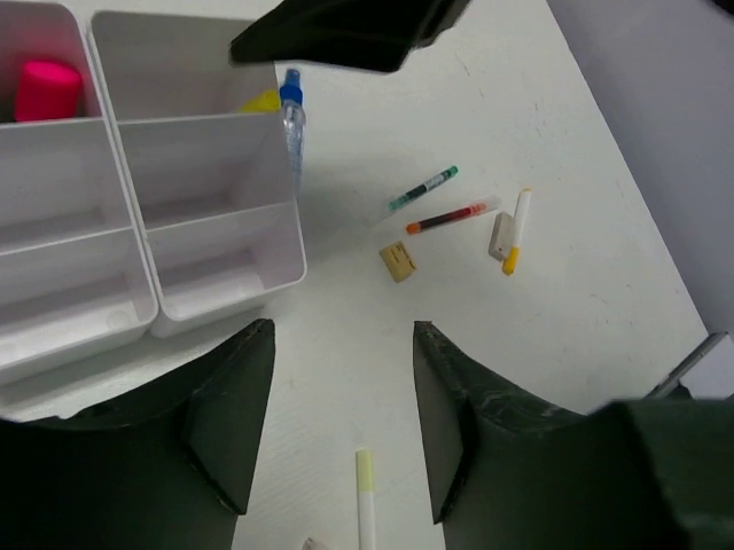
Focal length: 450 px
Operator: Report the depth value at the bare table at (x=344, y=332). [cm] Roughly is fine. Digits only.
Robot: 38
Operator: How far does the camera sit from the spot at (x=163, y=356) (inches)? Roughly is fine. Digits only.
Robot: 12
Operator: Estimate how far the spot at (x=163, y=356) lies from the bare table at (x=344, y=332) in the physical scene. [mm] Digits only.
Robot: 144
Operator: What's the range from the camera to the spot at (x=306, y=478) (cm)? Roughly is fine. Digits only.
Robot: 34
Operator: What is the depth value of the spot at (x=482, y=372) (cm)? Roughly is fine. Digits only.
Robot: 10
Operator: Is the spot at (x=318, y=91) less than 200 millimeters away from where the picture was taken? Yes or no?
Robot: No
